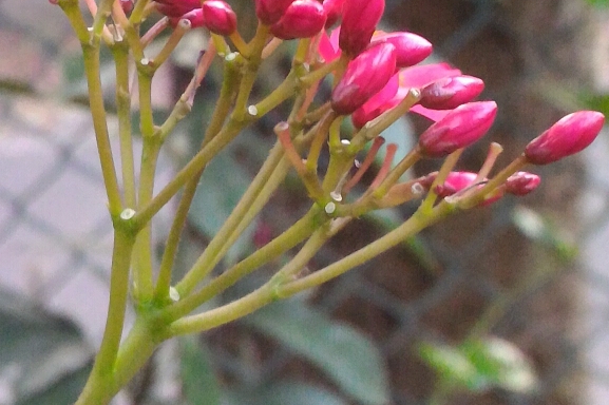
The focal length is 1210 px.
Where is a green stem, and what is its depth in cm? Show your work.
Location: (100, 127)
Edges: (88, 44), (115, 215)
Apparent span = sqrt((115 - 88)^2 + (215 - 44)^2) = 173 px
True span: about 1.9 cm
Depth = focal length * true span / apparent span = 1210 * 1.9 / 173 = 13.3 cm
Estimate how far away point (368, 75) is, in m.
0.13
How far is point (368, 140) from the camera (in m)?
0.13
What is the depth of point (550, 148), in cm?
13.5
